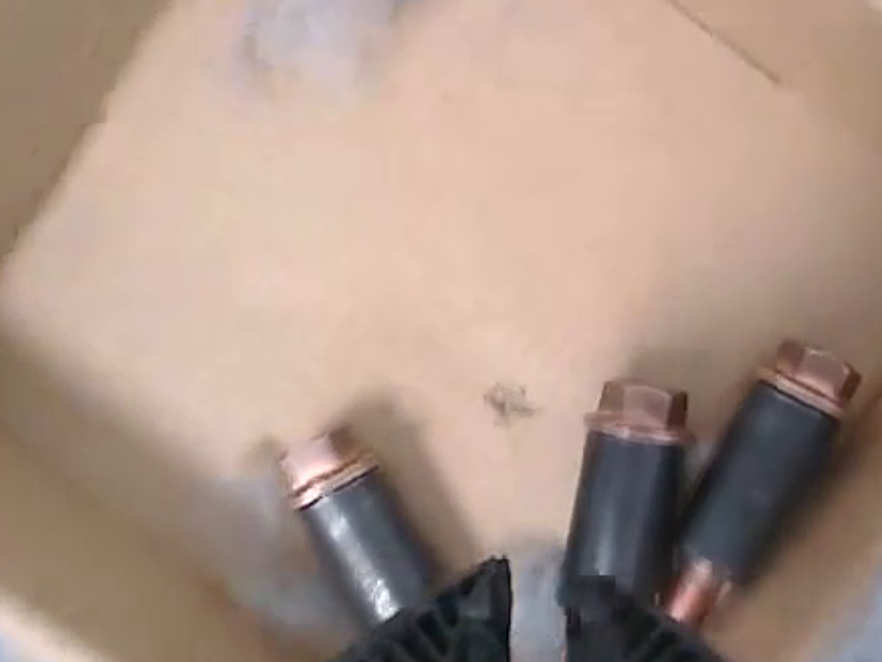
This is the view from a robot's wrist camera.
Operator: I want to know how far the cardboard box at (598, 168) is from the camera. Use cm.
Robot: 18.0 cm.
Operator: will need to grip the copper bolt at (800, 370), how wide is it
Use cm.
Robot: 1.0 cm.
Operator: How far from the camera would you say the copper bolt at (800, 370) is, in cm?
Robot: 16.6 cm.
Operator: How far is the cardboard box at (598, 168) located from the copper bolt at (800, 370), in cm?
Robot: 5.6 cm.
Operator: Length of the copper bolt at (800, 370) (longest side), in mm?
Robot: 15 mm.
